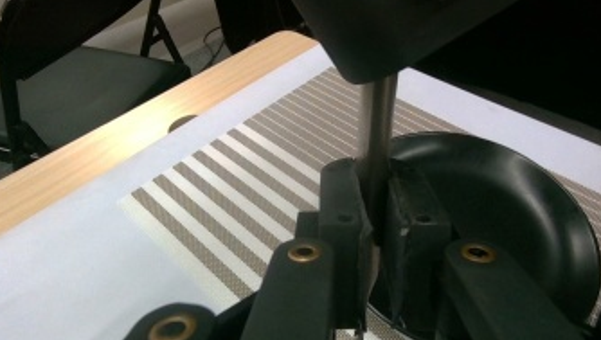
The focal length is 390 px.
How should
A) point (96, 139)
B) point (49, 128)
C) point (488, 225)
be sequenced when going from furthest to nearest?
point (49, 128) → point (96, 139) → point (488, 225)

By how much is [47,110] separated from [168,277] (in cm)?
74.6

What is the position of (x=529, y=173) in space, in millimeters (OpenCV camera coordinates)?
(207, 3, 335)

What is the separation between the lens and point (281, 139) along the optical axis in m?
0.42

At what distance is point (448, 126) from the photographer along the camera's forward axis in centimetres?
42.0

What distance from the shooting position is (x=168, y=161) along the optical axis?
406 millimetres

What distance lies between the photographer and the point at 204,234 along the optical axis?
34.2 centimetres

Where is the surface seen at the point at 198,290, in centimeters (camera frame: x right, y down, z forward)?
(-7.7, 9.3, 30.7)

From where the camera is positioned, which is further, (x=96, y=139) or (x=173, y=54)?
(x=173, y=54)

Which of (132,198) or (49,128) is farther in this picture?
(49,128)

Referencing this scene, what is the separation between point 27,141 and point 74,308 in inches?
21.30

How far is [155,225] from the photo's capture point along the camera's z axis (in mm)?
352

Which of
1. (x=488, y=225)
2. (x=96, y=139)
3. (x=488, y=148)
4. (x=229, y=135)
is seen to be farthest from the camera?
(x=96, y=139)

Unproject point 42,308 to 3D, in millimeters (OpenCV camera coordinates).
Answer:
(-192, 103, 306)

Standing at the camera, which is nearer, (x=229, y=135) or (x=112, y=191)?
(x=112, y=191)

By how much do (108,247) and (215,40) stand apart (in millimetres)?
1775

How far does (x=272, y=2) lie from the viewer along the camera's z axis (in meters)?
1.48

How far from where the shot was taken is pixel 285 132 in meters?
0.43

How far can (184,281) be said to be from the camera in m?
0.31

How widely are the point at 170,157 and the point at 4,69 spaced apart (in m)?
0.38

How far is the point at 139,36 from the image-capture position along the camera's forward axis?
62.38 inches

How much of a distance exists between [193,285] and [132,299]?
45 millimetres

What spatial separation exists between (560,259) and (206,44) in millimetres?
1887
